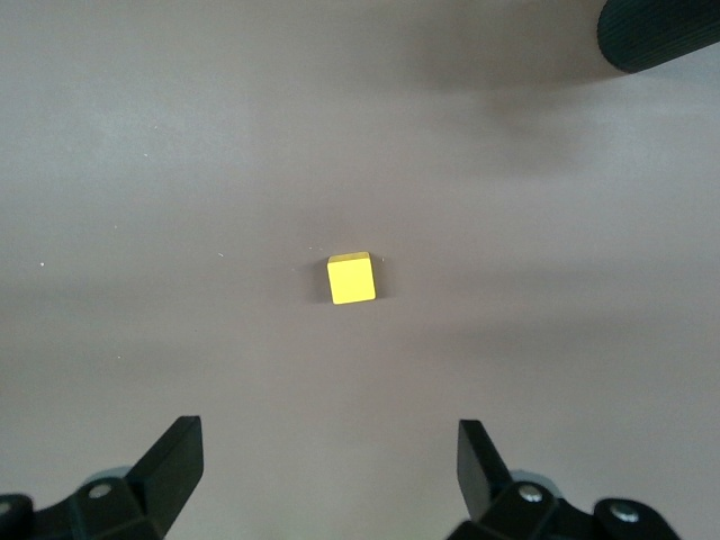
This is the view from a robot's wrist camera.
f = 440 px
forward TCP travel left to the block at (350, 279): 0.34 m
